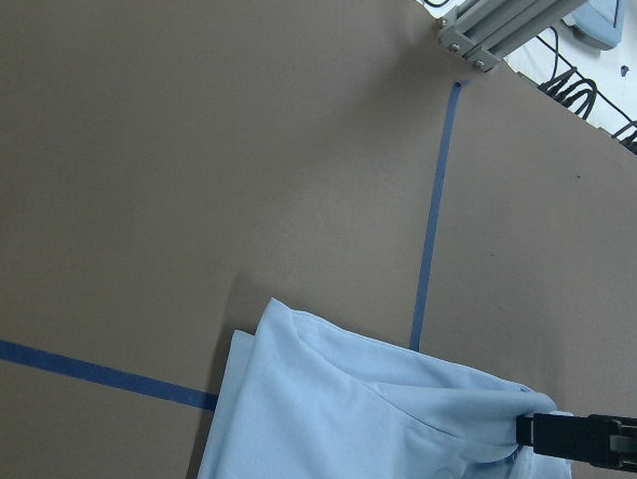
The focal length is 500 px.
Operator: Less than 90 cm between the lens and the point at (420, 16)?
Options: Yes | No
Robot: Yes
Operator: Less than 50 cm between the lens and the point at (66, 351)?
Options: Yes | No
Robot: Yes
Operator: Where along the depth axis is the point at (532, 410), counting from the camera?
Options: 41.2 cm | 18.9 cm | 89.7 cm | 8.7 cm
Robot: 41.2 cm
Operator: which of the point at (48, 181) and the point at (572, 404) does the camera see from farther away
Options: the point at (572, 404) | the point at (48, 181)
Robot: the point at (572, 404)
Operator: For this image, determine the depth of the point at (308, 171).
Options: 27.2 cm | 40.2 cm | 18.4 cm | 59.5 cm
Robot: 40.2 cm
